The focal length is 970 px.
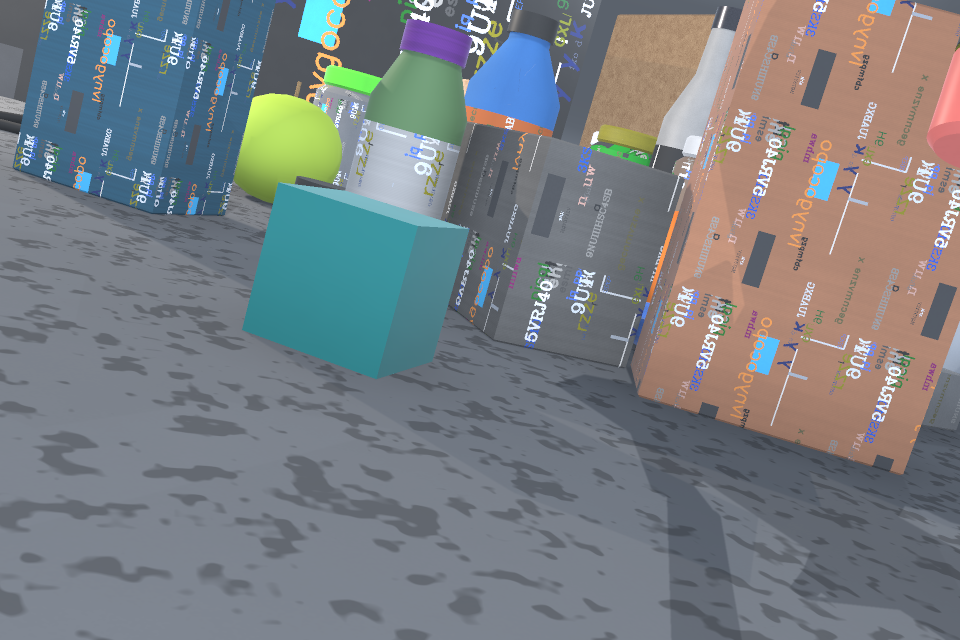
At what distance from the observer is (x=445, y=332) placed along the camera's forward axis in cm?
36.5

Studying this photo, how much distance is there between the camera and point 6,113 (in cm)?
66.9

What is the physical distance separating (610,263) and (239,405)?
0.204 meters

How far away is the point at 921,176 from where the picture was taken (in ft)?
1.074

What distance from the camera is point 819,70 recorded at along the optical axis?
32.6 cm

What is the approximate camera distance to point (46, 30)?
451 mm

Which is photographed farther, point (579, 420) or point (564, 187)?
point (564, 187)

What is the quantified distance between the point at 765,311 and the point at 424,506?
0.634 ft

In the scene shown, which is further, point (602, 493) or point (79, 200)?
point (79, 200)

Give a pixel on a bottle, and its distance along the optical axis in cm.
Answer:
(414, 123), 41.3 cm

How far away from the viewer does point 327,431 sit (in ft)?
0.696

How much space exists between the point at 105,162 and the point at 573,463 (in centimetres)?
30.6

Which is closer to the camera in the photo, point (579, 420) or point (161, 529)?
point (161, 529)

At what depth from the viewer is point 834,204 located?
0.332 meters

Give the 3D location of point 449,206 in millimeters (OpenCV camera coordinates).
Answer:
(-14, -53, 454)

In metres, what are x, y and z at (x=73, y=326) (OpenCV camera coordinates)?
(-0.099, 0.002, 0.236)

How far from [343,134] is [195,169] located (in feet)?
0.865

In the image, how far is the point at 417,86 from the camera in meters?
0.413
